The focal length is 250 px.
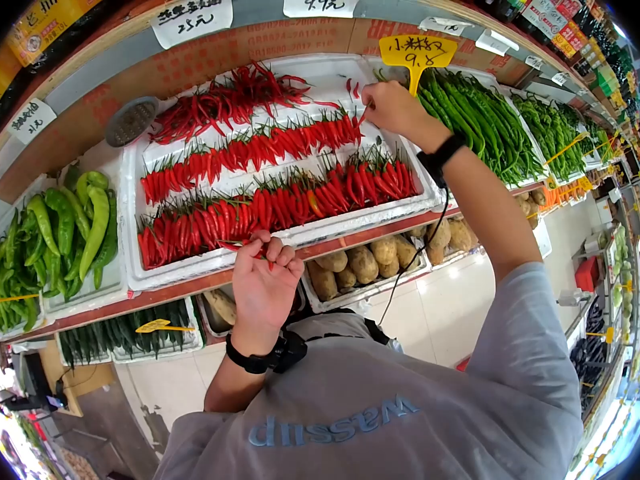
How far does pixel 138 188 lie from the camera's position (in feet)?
1.24

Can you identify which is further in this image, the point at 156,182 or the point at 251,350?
the point at 156,182

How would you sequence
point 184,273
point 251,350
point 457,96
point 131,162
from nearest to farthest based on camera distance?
point 251,350, point 184,273, point 131,162, point 457,96

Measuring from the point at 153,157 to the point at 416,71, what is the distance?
54.3 centimetres

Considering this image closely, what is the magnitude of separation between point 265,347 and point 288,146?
0.36 m

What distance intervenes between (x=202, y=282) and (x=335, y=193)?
0.29m

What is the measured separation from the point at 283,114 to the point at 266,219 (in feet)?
0.83

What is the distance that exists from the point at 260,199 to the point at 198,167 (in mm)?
163

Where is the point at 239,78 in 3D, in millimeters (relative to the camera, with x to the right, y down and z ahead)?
(-175, -359, 438)

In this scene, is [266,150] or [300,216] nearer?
[300,216]

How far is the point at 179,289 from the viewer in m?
0.40

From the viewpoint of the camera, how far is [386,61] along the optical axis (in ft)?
0.91

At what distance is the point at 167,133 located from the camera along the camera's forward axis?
43.9 centimetres

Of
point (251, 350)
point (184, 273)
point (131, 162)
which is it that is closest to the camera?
point (251, 350)

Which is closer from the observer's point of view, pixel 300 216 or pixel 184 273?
pixel 184 273

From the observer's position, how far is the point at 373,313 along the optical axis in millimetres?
1164

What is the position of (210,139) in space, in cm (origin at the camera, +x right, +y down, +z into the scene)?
(-22.5, -21.0, 44.2)

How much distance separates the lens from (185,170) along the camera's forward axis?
1.394 ft

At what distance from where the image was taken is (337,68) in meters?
0.52

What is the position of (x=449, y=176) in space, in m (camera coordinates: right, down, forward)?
(0.174, -0.086, 0.290)

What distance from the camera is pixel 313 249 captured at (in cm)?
45.1

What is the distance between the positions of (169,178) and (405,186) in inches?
18.34

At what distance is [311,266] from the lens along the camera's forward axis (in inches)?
29.83
